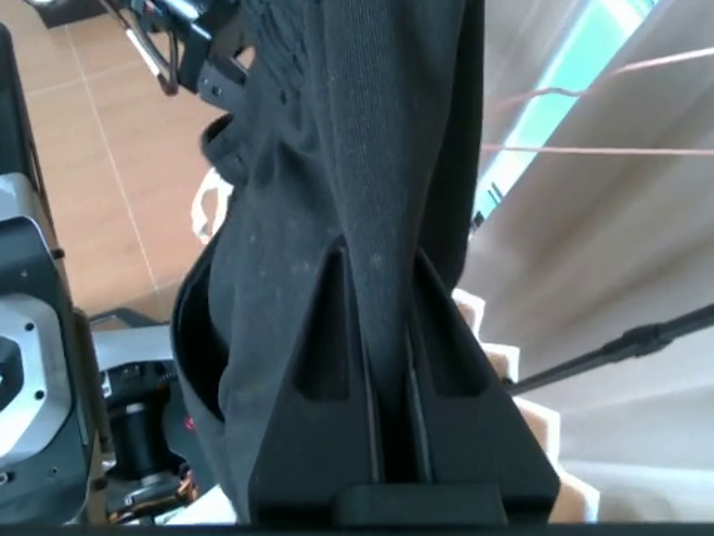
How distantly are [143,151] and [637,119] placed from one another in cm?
131.2

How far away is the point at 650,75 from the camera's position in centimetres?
62.2

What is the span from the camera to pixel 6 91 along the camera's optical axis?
463 millimetres

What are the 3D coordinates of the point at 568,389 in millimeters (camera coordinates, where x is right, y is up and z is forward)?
(489, -281, 1122)

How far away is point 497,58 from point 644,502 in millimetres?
964

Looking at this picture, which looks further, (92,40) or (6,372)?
(92,40)

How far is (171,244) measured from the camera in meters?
1.34

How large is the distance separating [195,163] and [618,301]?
3.922 ft

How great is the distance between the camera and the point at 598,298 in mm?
938

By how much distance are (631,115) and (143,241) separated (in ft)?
3.94

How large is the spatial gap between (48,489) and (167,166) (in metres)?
1.23

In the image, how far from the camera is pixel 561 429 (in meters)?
1.25

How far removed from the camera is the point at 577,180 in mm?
838

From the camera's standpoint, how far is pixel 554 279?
102.9cm

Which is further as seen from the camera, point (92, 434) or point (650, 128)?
point (650, 128)

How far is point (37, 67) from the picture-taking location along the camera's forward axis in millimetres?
1508

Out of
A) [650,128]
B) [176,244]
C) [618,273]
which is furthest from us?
[176,244]

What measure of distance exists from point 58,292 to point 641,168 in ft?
2.59

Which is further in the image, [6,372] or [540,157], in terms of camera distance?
[540,157]

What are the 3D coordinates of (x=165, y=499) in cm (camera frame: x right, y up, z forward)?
(-41.9, -50.5, 101.1)

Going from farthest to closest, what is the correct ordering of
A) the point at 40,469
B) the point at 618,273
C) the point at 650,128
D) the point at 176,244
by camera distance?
1. the point at 176,244
2. the point at 618,273
3. the point at 650,128
4. the point at 40,469

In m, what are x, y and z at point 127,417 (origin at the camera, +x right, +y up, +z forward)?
(-0.487, -0.315, 0.976)

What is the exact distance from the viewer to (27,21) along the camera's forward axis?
1.57 meters
